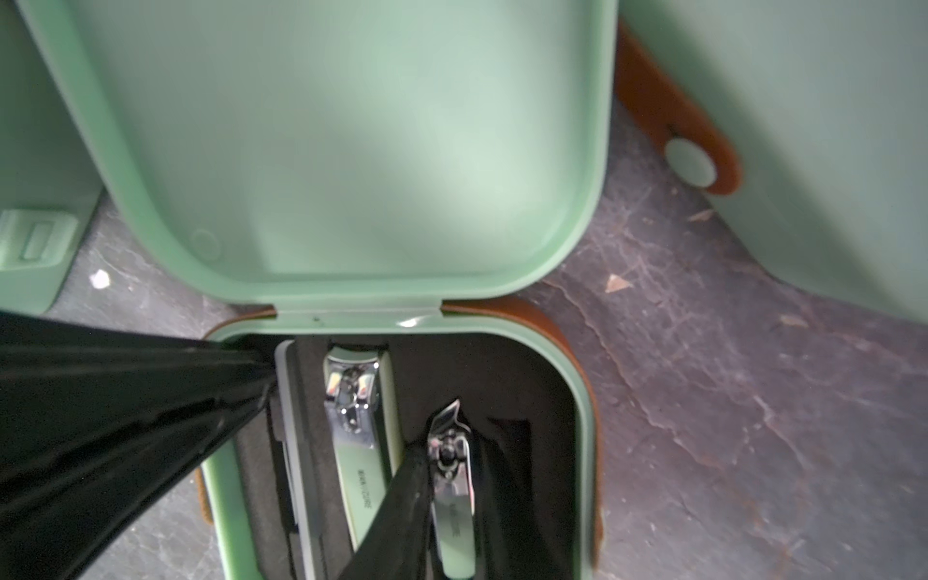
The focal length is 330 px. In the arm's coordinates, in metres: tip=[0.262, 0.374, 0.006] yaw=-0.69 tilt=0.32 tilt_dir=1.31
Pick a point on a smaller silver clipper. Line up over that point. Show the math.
Smaller silver clipper: at (453, 482)
Going straight down, the gripper lands at: (458, 468)
Gap right in the image ≈ -0.001 m
Gap up in the image ≈ 0.002 m
Image right, in the arm's axes = (cos(yaw), sin(yaw)) = (cos(-0.69), sin(-0.69)) = (0.771, -0.637)
Image up, in the arm's axes = (-sin(yaw), cos(yaw)) = (0.637, 0.771)
Move = gap right × image right + gap up × image up = -0.001 × (0.771, -0.637) + 0.002 × (0.637, 0.771) = (0.001, 0.002) m
Target = tip + move = (0.262, 0.374) + (0.001, 0.002) = (0.263, 0.376) m
Distance to move = √(0.001² + 0.002²) = 0.002 m
Lined up already (within 0.02 m)? 0.002 < 0.02, so yes
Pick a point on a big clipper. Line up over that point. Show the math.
Big clipper: at (359, 442)
Going straight down, the gripper lands at: (458, 468)
Gap right in the image ≈ -0.027 m
Gap up in the image ≈ 0.012 m
Image right, in the arm's axes = (cos(yaw), sin(yaw)) = (cos(-0.69), sin(-0.69)) = (0.771, -0.637)
Image up, in the arm's axes = (-sin(yaw), cos(yaw)) = (0.637, 0.771)
Move = gap right × image right + gap up × image up = -0.027 × (0.771, -0.637) + 0.012 × (0.637, 0.771) = (-0.013, 0.026) m
Target = tip + move = (0.262, 0.374) + (-0.013, 0.026) = (0.249, 0.400) m
Distance to move = √((-0.013)² + 0.026²) = 0.029 m
Lined up already (within 0.02 m)? 0.029 ≥ 0.02, so no
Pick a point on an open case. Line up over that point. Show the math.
Open case: at (351, 151)
Going straight down, the gripper lands at: (458, 468)
Gap right in the image ≈ -0.022 m
Gap up in the image ≈ 0.080 m
Image right, in the arm's axes = (cos(yaw), sin(yaw)) = (cos(-0.69), sin(-0.69)) = (0.771, -0.637)
Image up, in the arm's axes = (-sin(yaw), cos(yaw)) = (0.637, 0.771)
Move = gap right × image right + gap up × image up = -0.022 × (0.771, -0.637) + 0.080 × (0.637, 0.771) = (0.034, 0.076) m
Target = tip + move = (0.262, 0.374) + (0.034, 0.076) = (0.296, 0.450) m
Distance to move = √(0.034² + 0.076²) = 0.083 m
Lined up already (within 0.02 m)? 0.083 ≥ 0.02, so no
